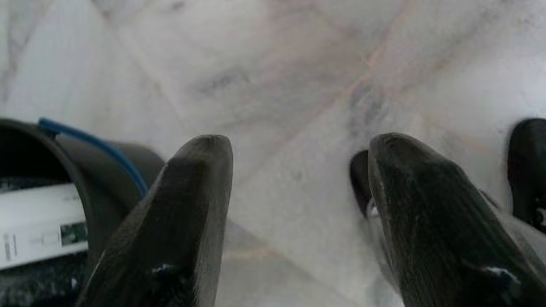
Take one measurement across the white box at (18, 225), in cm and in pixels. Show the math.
Physical size ≈ 10.5 cm
Edges: (9, 192), (29, 262)
Size in the image = √((29 - 9)² + (262 - 192)²) = 73 px
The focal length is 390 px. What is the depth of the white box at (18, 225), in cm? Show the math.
Distance from the camera = focal length × physical size / size in the image = 390 × 10.5 / 73 = 56.1 cm
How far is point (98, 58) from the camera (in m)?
0.748
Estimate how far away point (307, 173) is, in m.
0.648
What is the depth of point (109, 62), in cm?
74.1
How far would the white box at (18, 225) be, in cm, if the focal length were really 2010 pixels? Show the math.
Distance from the camera = focal length × physical size / size in the image = 2010 × 10.5 / 73 = 289.1 cm
